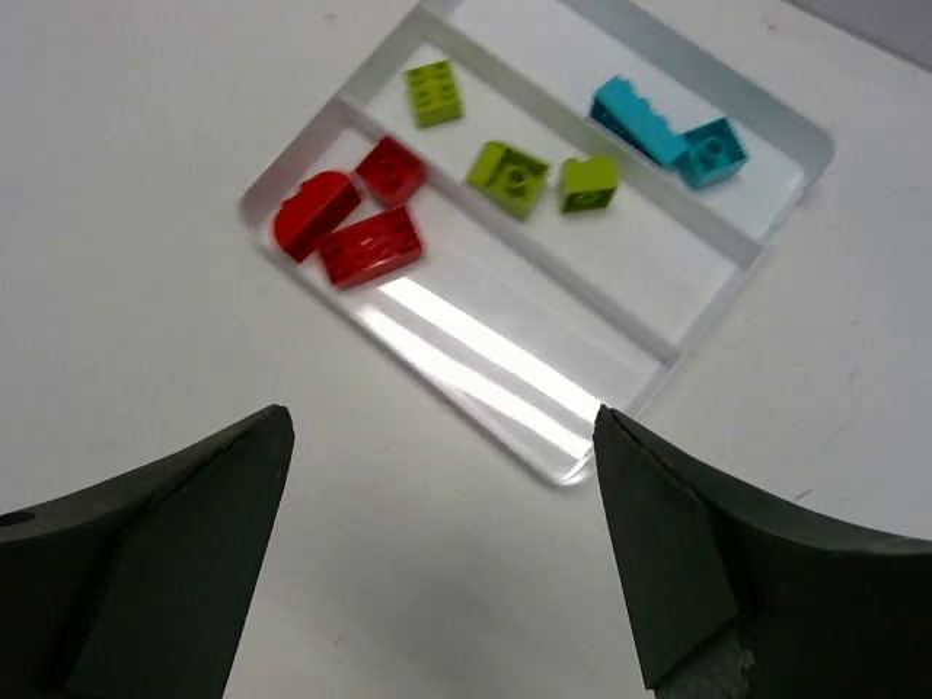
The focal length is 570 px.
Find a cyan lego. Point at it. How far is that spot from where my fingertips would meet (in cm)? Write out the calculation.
Where the fingertips would meet: pixel (442, 421), depth ≈ 14.9 cm
Cyan lego: pixel (619, 108), depth ≈ 34.1 cm
Forward = object depth - fingertip depth = 34.1 - 14.9 = 19.2 cm
Right of the fingertips ≈ 9.8 cm
Down from the fingertips ≈ -16.7 cm
Straight-line distance = √(forward² + right² + down²) = √(19.2² + 9.8² + (-16.7)²) = 27.3 cm
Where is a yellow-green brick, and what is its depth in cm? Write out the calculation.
Location: (431, 91)
Edges: (426, 66), (441, 122)
Apparent size = √((441 - 426)² + (122 - 66)²) = 58 px
Physical size ≈ 3.5 cm
Distance = focal length · physical size / apparent size = 570 · 3.5 / 58 = 34.4 cm
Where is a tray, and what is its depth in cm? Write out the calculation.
Location: (535, 321)
Edges: (370, 56), (706, 325)
Apparent size = √((706 - 370)² + (325 - 56)²) = 430 px
Physical size ≈ 27.1 cm
Distance = focal length · physical size / apparent size = 570 · 27.1 / 430 = 35.9 cm
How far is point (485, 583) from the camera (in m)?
0.34
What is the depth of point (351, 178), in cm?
34.4
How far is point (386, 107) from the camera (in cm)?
38.2
